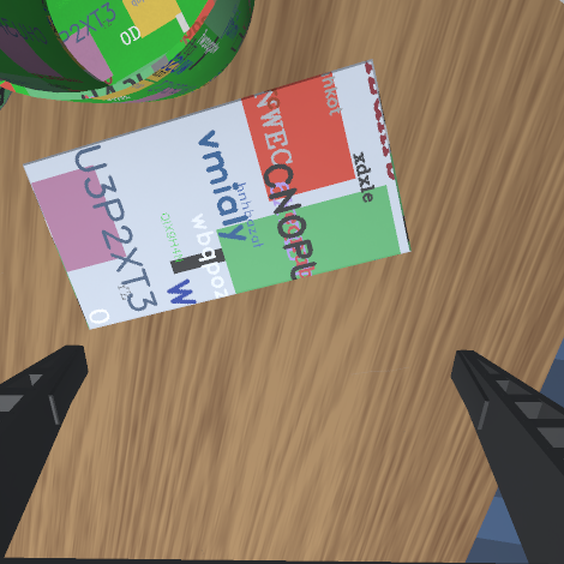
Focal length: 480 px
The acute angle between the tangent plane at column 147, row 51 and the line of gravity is 90°.
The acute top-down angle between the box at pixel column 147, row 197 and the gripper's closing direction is 16°.
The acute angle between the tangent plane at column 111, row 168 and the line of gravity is 90°.
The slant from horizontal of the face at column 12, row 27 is 86°.
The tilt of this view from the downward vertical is 17°.
